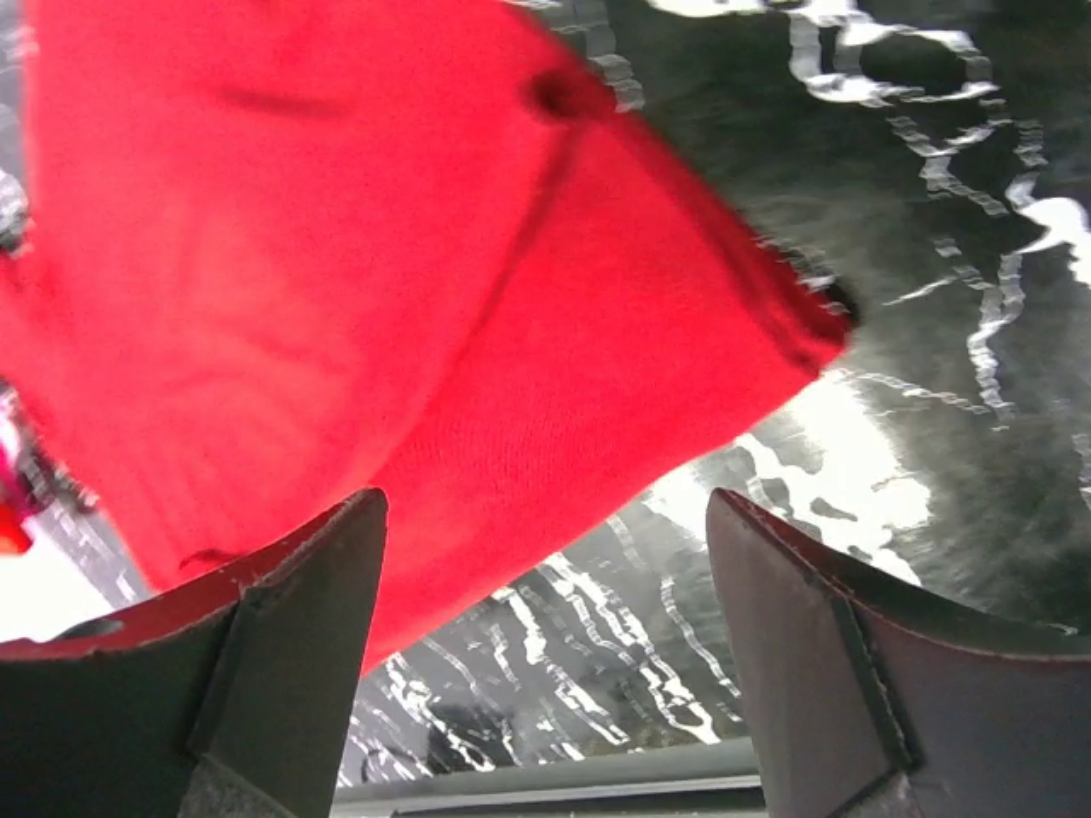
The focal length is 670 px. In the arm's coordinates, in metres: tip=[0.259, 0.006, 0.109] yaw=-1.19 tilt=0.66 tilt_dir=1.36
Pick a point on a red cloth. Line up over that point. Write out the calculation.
Red cloth: at (358, 246)
Where the gripper would land: (701, 356)
Gap right in the image ≈ -0.150 m
Gap up in the image ≈ 0.016 m
Image right, in the arm's axes = (cos(yaw), sin(yaw)) = (cos(-1.19), sin(-1.19)) = (0.372, -0.928)
Image up, in the arm's axes = (-sin(yaw), cos(yaw)) = (0.928, 0.372)
Move = gap right × image right + gap up × image up = -0.150 × (0.372, -0.928) + 0.016 × (0.928, 0.372) = (-0.041, 0.145) m
Target = tip + move = (0.259, 0.006) + (-0.041, 0.145) = (0.218, 0.151) m
Distance to move = √((-0.041)² + 0.145²) = 0.151 m
Already lined up (within 0.02 m)? 0.151 ≥ 0.02, so no
